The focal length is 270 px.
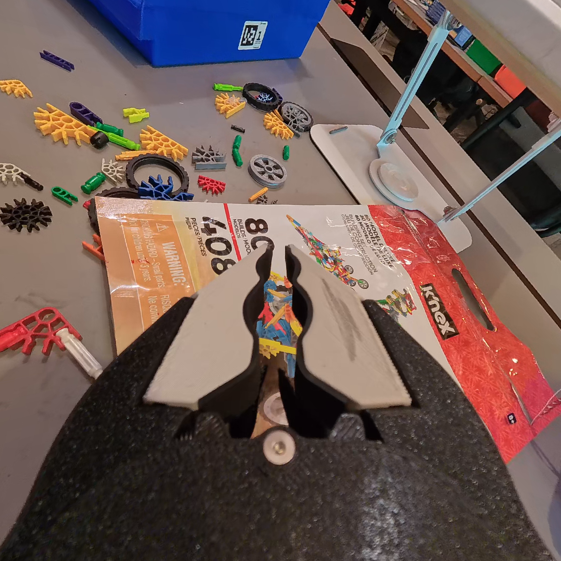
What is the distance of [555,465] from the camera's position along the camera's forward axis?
0.235 meters

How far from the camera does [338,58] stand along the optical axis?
49.3cm

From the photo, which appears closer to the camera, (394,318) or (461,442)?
(461,442)

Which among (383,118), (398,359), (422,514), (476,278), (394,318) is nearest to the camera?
(422,514)

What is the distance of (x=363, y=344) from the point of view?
79 millimetres

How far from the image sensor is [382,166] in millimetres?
339

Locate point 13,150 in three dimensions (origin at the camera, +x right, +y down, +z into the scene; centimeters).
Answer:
(-17.6, -8.6, 17.6)

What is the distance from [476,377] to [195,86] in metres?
0.397

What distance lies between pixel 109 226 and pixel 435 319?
0.274 meters

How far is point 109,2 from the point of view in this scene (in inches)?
9.28

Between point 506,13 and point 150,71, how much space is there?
0.995 feet

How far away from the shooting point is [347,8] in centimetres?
248.2

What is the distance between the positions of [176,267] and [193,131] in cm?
15.9

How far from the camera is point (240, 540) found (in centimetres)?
4.1

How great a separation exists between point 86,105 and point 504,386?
434 millimetres

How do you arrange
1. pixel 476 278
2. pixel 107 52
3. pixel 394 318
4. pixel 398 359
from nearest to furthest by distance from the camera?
pixel 398 359 < pixel 394 318 < pixel 107 52 < pixel 476 278

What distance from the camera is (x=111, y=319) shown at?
15.4 centimetres

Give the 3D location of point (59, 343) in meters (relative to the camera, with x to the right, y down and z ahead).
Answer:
(-0.111, 0.031, 0.135)

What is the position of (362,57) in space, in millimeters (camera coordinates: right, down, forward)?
(172, -468, 551)

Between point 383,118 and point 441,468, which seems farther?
point 383,118

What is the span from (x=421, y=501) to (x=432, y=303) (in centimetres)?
24.6

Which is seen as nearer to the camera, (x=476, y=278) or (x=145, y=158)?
(x=145, y=158)

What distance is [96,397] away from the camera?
6.4 cm
